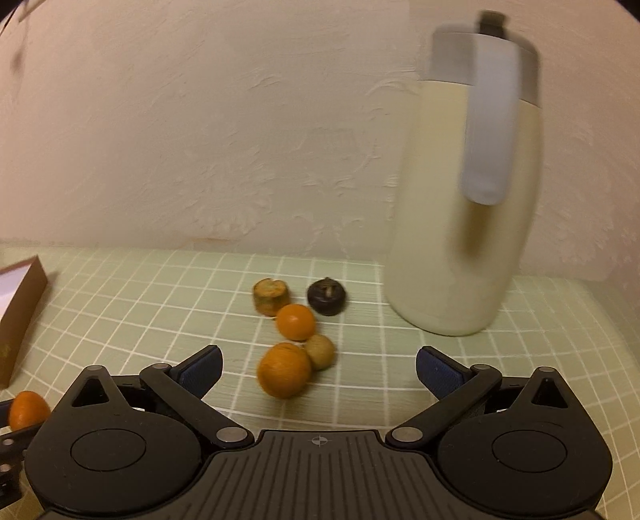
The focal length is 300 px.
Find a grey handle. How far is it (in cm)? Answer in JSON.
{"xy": [490, 147], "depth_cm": 12.9}
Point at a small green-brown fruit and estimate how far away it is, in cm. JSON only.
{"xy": [320, 351], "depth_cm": 22.0}
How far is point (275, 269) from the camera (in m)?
0.342
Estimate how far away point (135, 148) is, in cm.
32.0
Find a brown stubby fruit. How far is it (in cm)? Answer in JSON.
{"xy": [270, 297], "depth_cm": 27.1}
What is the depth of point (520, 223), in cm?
18.9
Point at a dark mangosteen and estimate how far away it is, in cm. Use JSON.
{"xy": [327, 297], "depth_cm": 27.6}
